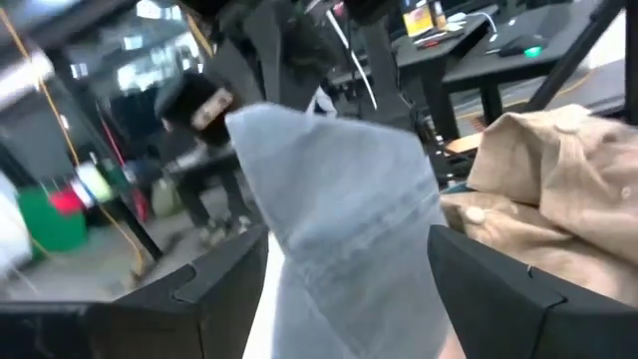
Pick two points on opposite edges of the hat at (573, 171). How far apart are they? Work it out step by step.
True size ≈ 10.3 cm
Edge pixels: (550, 221), (598, 118)
Size in pixels = √((598 − 550)² + (221 − 118)²) = 114 px
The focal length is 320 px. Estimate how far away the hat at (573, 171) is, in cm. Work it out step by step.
Distance from the camera = focal length × true size / size in pixels = 320 × 10.3 / 114 = 28.9 cm
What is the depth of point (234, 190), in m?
2.762
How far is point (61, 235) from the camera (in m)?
4.043
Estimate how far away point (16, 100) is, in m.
3.614
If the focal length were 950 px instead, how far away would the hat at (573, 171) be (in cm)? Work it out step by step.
Distance from the camera = focal length × true size / size in pixels = 950 × 10.3 / 114 = 85.8 cm
